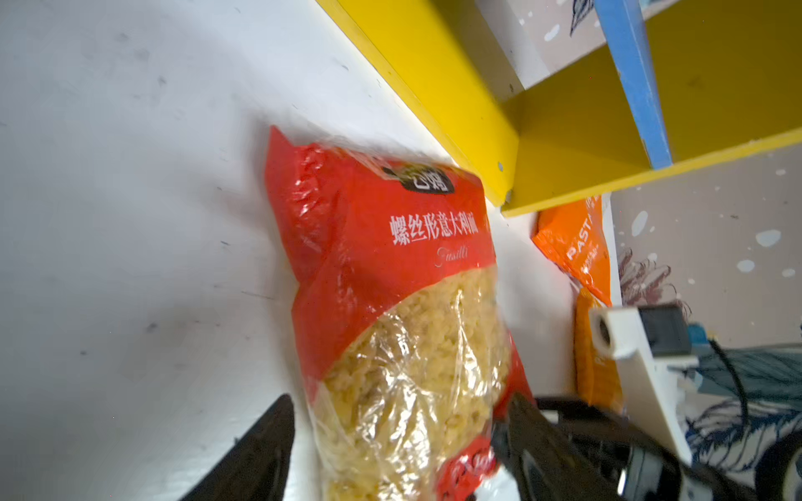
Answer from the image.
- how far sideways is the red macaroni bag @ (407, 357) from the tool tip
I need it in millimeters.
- 5 mm right.
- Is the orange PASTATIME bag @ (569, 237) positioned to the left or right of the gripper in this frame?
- Right.
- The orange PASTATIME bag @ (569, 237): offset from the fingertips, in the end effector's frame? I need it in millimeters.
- 230 mm right; 73 mm down; 275 mm forward.
